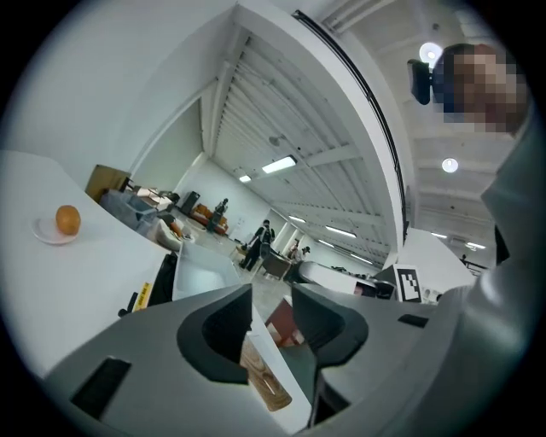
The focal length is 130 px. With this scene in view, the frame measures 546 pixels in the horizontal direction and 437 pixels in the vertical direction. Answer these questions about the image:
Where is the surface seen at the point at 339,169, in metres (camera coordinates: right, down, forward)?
(1.204, -0.879, 2.062)

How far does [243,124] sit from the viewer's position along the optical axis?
235.1 centimetres

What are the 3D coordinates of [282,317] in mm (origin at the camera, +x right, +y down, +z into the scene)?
(119, 1150, 1268)

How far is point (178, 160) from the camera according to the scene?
2.840 metres

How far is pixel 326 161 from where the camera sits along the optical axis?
186.3 centimetres

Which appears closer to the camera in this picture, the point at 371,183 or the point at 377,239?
the point at 371,183

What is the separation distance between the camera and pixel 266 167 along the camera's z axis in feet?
9.311

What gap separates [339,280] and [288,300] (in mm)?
1524

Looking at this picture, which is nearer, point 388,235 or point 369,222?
point 388,235

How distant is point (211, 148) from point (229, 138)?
127.7 centimetres

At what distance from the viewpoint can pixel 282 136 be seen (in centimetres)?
212.6

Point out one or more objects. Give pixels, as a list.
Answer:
- handle [264,389]

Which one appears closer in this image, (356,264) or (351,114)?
(351,114)

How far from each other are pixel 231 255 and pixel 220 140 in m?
3.692

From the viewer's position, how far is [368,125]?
97.9cm

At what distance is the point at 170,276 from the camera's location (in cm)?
24.1

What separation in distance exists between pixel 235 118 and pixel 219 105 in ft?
1.547

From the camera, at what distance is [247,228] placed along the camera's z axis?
5500 millimetres
